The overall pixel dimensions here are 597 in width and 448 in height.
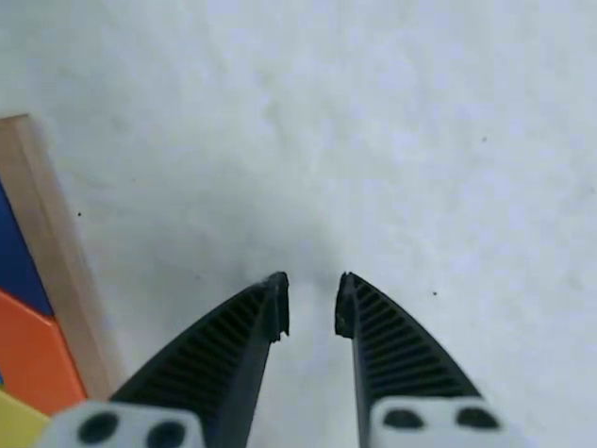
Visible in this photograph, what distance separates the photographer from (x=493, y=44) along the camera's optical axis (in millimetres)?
107

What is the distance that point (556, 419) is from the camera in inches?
5.64

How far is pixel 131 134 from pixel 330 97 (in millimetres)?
56

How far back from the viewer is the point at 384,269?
0.129 meters

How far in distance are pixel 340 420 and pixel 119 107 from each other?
124 mm

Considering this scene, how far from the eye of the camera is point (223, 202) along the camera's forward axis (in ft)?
0.412

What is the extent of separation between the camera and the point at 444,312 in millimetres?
133

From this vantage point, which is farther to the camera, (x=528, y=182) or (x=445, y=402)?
(x=528, y=182)

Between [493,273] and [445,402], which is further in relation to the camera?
[493,273]

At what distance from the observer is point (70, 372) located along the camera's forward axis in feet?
0.449

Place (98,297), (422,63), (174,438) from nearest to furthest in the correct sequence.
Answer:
(174,438), (422,63), (98,297)

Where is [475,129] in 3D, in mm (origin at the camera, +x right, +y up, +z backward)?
(48, 25, -114)

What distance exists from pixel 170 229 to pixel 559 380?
13.4 cm

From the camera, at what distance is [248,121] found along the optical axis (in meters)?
0.117

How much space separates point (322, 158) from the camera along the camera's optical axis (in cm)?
11.9

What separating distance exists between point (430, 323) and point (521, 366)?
0.034 metres

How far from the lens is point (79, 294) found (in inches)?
5.09

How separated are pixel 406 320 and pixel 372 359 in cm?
1.7

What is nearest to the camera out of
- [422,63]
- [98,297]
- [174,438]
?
[174,438]

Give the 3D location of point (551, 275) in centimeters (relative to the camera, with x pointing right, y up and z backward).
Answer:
(7.6, -1.6, -12.7)

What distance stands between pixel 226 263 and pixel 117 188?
0.127 feet

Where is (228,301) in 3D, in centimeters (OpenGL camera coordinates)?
(-1.8, -2.0, -11.0)
